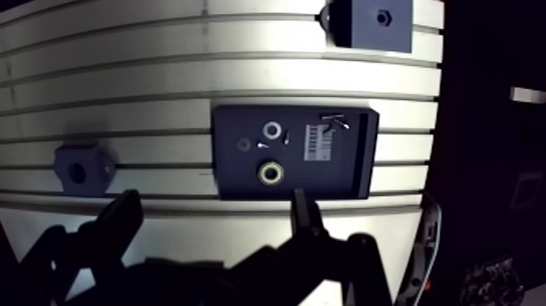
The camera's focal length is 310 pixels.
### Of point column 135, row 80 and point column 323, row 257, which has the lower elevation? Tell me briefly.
Of point column 135, row 80 and point column 323, row 257, point column 135, row 80 is lower.

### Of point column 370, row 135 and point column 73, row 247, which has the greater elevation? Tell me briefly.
The one that's higher is point column 73, row 247.

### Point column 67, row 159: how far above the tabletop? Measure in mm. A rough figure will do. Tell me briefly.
Relative to the tabletop, the height of point column 67, row 159 is 24 millimetres.

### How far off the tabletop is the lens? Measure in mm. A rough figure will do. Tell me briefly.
The lens's height over the tabletop is 403 millimetres.

